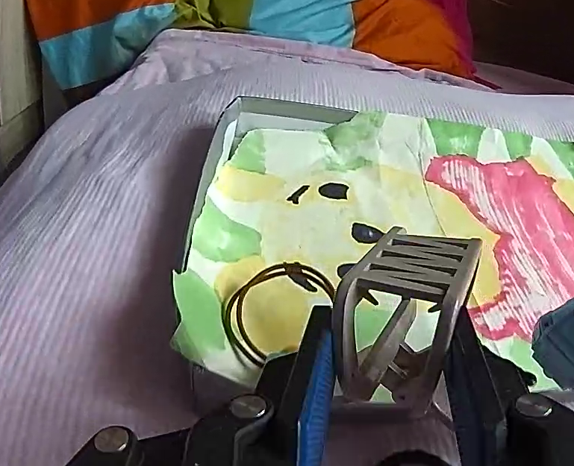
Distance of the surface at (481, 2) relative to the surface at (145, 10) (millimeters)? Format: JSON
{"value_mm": 1123}

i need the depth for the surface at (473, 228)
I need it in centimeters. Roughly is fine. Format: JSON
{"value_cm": 32}

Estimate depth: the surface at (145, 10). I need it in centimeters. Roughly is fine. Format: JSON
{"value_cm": 103}

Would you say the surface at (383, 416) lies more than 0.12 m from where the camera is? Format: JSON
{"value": true}

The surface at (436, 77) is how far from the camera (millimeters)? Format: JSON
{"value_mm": 1066}

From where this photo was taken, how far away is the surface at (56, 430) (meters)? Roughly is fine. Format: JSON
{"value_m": 0.15}

